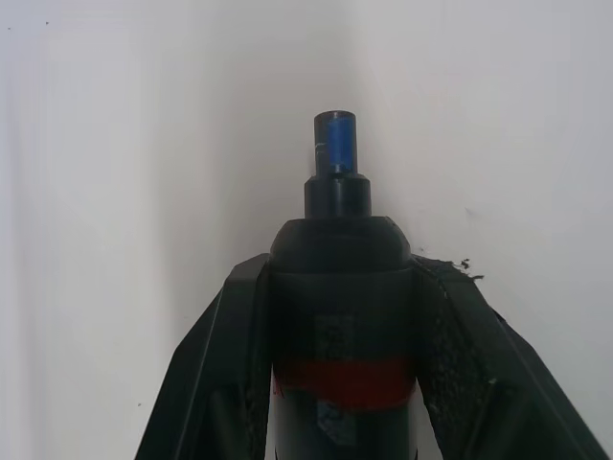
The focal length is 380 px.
what is distance of the electric screwdriver seen at (339, 315) to the camera
Give it in centimetres.

7.7 centimeters

The point at (19, 402) and the point at (347, 181): which one is nearer to the camera?

The point at (347, 181)

Between the point at (327, 160) and the point at (226, 206), which is further from where the shot was taken?

The point at (226, 206)

What's the range from the camera to the point at (191, 92) in centimetres?

12.9 centimeters

Need depth of the point at (376, 327) from the camera. Give it in centimetres.

7.7 centimeters

